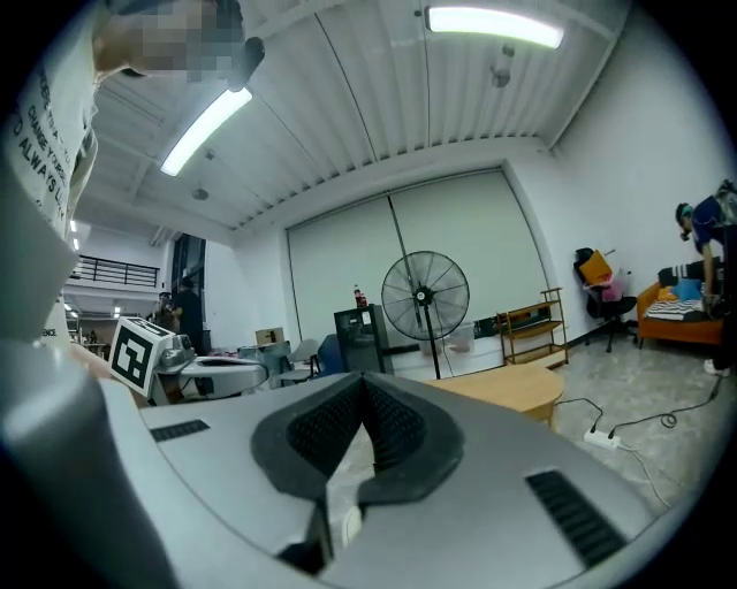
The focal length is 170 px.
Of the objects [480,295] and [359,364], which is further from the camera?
[480,295]

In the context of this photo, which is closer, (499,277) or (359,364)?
(359,364)

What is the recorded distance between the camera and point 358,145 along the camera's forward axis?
1723 millimetres

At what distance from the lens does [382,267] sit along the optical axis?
7.311ft

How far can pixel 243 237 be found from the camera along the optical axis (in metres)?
2.737

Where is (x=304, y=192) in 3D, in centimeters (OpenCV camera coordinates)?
(-92.4, -147.7, 233.4)

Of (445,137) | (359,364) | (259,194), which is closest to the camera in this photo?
(359,364)

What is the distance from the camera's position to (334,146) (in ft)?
5.510

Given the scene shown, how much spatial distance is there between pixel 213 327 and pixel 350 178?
3.794 meters

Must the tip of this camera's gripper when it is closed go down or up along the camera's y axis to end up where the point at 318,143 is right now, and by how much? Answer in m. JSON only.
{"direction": "up", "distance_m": 1.721}

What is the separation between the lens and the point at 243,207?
2.264 metres

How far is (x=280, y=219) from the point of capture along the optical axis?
7.992 feet

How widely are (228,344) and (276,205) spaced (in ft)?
8.738

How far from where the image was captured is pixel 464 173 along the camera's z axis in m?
1.947

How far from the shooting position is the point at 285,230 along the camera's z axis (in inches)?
105.07

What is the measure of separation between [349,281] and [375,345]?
112.5 cm

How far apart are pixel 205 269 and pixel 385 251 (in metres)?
3.875

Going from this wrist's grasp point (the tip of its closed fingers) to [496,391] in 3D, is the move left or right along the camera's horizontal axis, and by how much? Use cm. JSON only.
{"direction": "right", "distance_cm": 67.6}

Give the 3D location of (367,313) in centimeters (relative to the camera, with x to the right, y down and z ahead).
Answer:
(1.5, 19.4, 148.0)

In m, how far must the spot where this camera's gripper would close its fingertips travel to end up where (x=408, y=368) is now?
1.938

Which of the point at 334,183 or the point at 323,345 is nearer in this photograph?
the point at 323,345

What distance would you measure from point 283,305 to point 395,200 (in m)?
2.169

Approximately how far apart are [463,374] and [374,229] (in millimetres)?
2077

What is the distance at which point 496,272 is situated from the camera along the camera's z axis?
180.3 cm

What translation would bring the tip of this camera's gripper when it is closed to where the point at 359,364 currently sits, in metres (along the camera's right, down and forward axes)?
(-0.049, 0.598, 1.366)

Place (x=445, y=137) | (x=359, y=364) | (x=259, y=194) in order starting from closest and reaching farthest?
(x=359, y=364), (x=445, y=137), (x=259, y=194)

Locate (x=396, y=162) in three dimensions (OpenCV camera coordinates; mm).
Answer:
(402, -1688, 1971)
